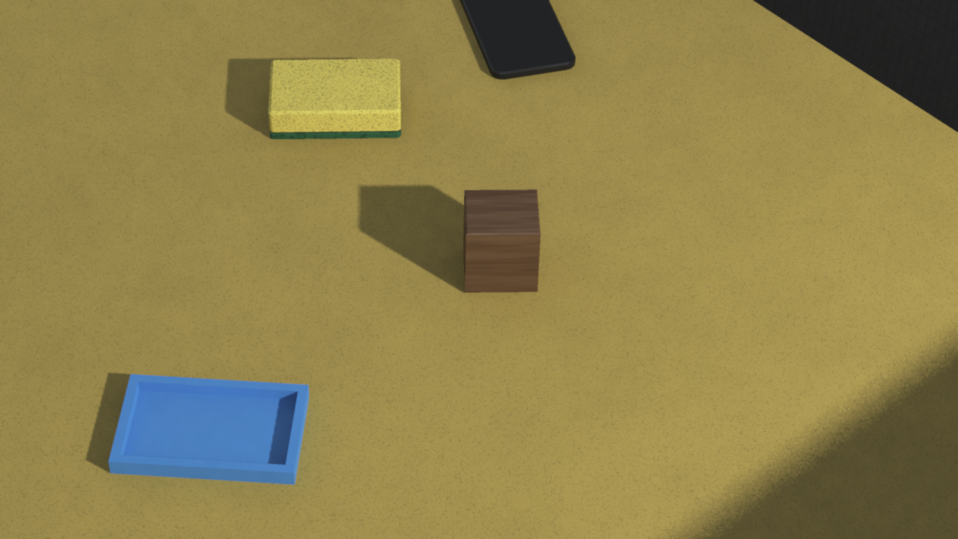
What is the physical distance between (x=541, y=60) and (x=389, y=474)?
1.396 feet

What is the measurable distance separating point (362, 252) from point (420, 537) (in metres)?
0.256

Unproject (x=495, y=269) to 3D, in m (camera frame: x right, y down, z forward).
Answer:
(0.012, 0.000, 1.395)

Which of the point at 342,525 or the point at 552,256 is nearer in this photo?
the point at 342,525

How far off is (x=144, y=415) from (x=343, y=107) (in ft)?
1.011

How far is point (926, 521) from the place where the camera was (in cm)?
127.6

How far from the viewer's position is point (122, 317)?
54.66 inches

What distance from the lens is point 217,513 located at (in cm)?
127.0

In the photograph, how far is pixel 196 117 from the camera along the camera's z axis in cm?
153.9

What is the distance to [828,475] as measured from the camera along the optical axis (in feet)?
4.267

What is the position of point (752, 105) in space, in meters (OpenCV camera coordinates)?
(0.211, -0.126, 1.561)

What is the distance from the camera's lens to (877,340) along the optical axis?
1387 millimetres

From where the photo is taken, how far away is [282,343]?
4.509 feet

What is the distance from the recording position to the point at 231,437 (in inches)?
51.57

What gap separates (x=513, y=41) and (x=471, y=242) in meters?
0.276

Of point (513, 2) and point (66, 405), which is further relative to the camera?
point (513, 2)

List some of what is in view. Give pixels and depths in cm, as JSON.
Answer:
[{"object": "block", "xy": [501, 240], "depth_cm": 137.6}]

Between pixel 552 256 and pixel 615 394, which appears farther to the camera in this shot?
pixel 552 256
